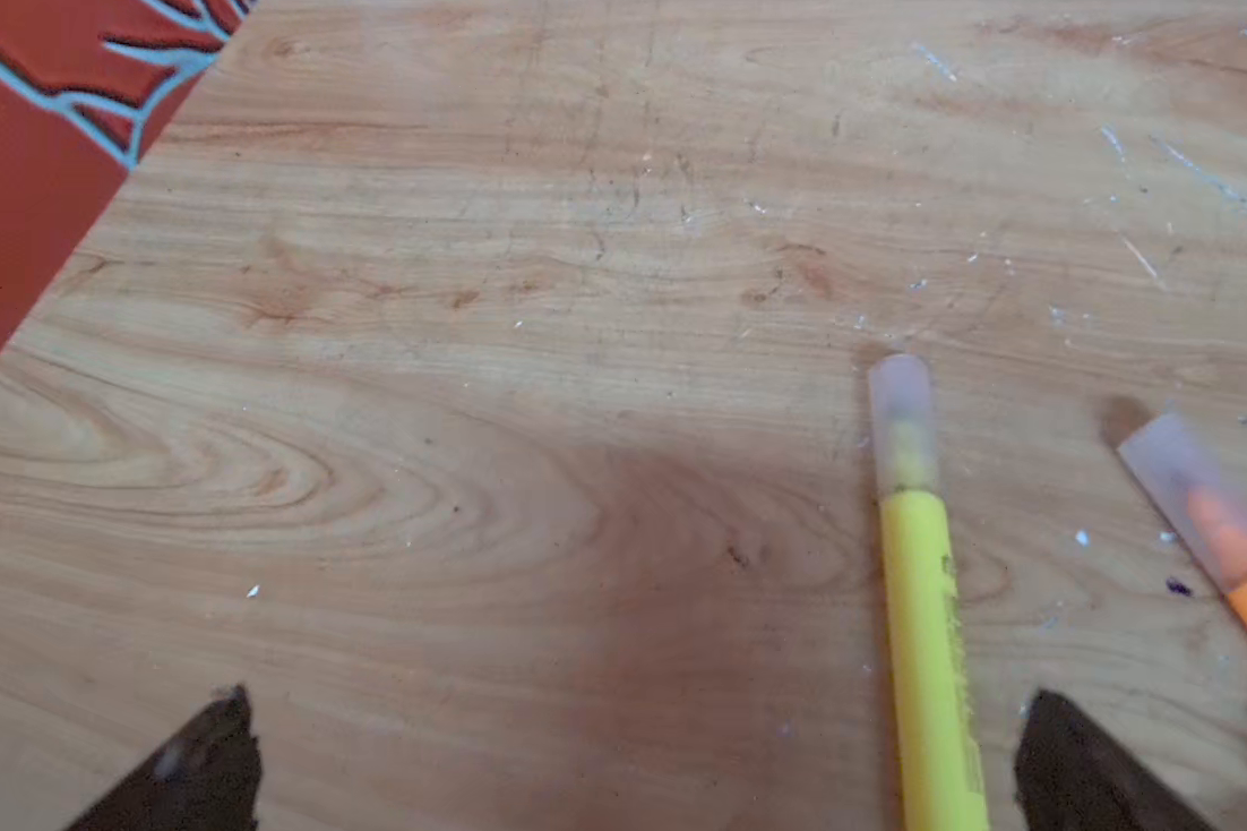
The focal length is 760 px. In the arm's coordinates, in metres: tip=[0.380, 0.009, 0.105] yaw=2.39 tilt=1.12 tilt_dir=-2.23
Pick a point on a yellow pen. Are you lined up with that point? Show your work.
Yellow pen: pixel (934, 711)
Spot straight below the gripper: (694, 819)
Gap right in the image ≈ 0.053 m
Gap up in the image ≈ 0.015 m
Image right, in the arm's axes = (cos(yaw), sin(yaw)) = (cos(2.39), sin(2.39)) = (-0.731, 0.683)
Image up, in the arm's axes = (-sin(yaw), cos(yaw)) = (-0.683, -0.731)
Move = gap right × image right + gap up × image up = 0.053 × (-0.731, 0.683) + 0.015 × (-0.683, -0.731) = (-0.049, 0.025) m
Goal = tip + move = (0.380, 0.009) + (-0.049, 0.025) = (0.331, 0.034) m
Distance to move = √((-0.049)² + 0.025²) = 0.055 m
Lined up (within 0.02 m)? 0.055 ≥ 0.02, so no
